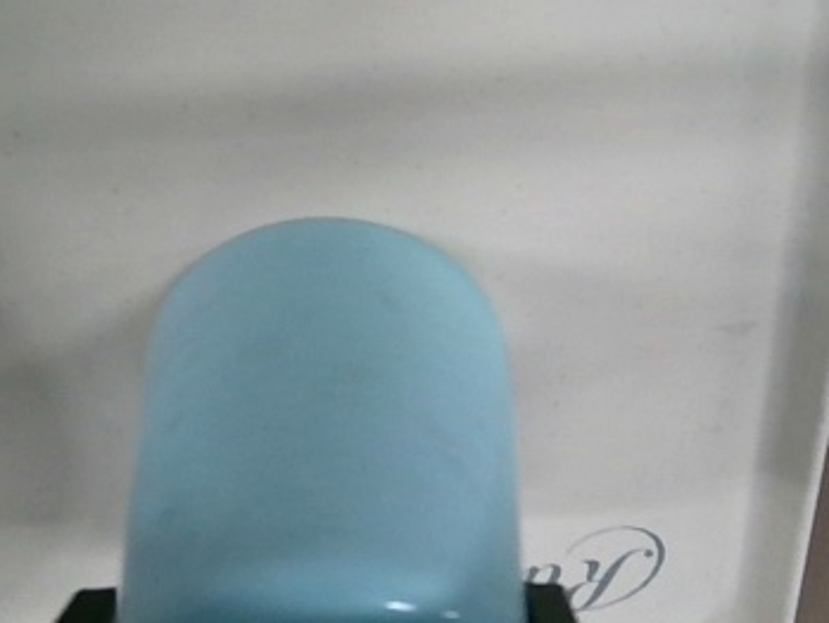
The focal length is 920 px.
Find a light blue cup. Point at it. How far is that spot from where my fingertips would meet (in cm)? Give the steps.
Where the fingertips would meet: pixel (322, 622), depth ≈ 16.4 cm
Light blue cup: pixel (321, 621), depth ≈ 11.6 cm
Ahead = object depth − fingertip depth = 11.6 − 16.4 = -4.8 cm
Right of the fingertips ≈ 0.3 cm
Down from the fingertips ≈ -1.8 cm
Straight-line distance = √(ahead² + right² + down²) = √((-4.8)² + 0.3² + (-1.8)²) = 5.1 cm
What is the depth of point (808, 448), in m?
0.209
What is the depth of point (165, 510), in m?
0.134
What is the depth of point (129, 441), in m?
0.198
